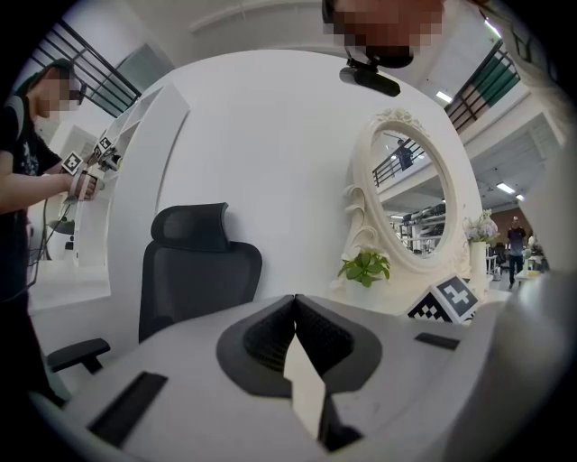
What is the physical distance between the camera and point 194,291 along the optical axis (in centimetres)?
36.4

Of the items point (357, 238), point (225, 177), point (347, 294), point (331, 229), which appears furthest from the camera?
point (225, 177)

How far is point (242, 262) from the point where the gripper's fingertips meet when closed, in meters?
0.330

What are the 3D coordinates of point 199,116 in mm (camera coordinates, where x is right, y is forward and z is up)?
(-584, 614, 716)

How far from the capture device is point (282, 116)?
53.4 cm

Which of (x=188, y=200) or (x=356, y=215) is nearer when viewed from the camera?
(x=356, y=215)

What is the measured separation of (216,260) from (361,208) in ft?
1.560

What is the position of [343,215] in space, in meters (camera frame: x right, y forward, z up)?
(0.180, 0.453, 0.050)

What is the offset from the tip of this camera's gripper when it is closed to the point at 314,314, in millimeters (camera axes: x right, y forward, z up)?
(7, -28, -3)

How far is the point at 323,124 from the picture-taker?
0.496 meters

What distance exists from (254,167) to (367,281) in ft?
1.796

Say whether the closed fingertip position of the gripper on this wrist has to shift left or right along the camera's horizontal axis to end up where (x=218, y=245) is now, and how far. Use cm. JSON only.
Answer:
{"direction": "left", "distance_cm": 23.7}

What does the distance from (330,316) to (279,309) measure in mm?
35

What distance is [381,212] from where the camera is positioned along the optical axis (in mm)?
371

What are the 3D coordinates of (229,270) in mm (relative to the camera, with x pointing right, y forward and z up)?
(-192, 388, -125)

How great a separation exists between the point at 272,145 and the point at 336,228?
430 millimetres

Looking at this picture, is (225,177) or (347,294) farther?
(225,177)

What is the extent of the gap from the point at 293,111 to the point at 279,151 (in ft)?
0.814

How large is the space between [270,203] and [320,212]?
18.7 centimetres

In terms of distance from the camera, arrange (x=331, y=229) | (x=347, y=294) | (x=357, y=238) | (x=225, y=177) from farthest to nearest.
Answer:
(x=225, y=177) > (x=331, y=229) > (x=357, y=238) > (x=347, y=294)

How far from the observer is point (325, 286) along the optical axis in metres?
0.438

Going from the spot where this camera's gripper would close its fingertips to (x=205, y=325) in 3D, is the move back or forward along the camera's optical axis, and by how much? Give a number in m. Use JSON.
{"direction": "back", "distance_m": 0.053}

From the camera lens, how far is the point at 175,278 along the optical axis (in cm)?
38.3

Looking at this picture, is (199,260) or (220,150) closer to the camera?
(199,260)

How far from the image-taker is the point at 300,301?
0.319ft

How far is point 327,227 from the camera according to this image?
1.508ft

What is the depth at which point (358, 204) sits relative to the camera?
38.3 cm
